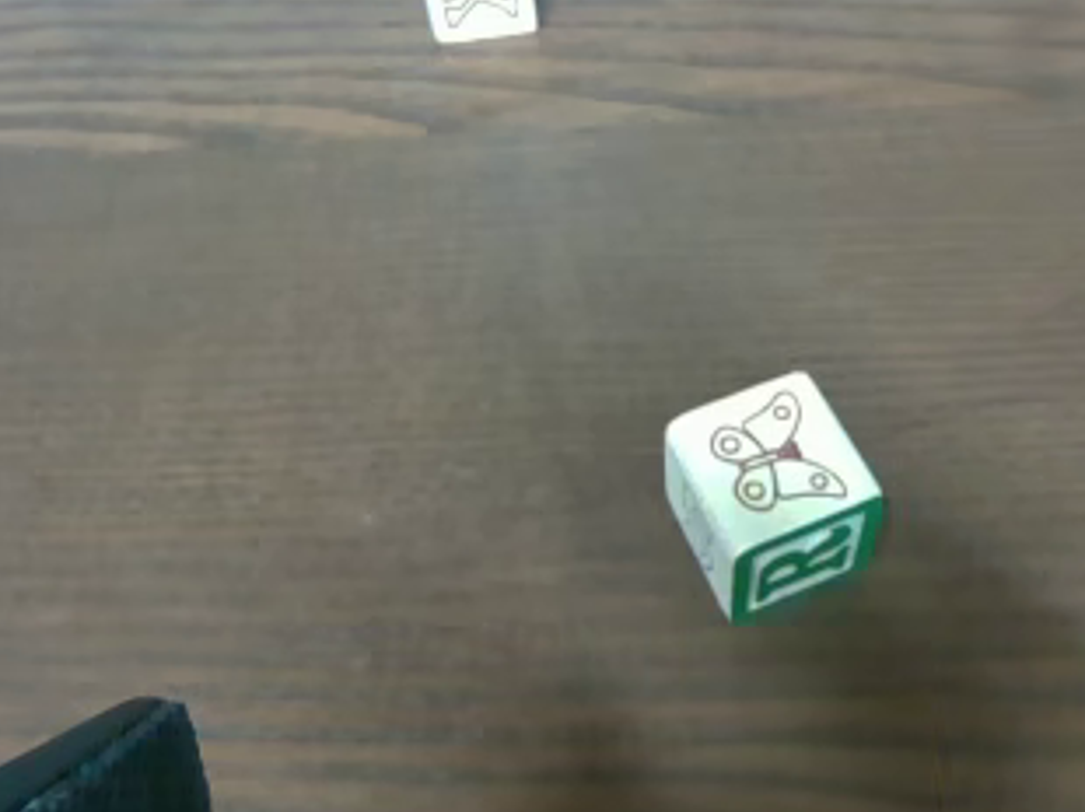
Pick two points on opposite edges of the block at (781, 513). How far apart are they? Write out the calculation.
True size ~ 3.9 cm
Endpoints: (730, 397), (815, 589)
Size in pixels = sqrt((815 - 730)**2 + (589 - 397)**2) = 210 px
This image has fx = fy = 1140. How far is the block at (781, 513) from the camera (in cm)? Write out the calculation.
Depth = focal length * true size / size in pixels = 1140 * 3.9 / 210 = 21.2 cm
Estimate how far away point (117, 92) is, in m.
0.31
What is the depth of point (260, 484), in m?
0.23
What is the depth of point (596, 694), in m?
0.21
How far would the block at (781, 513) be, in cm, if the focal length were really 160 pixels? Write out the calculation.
Depth = focal length * true size / size in pixels = 160 * 3.9 / 210 = 3.0 cm
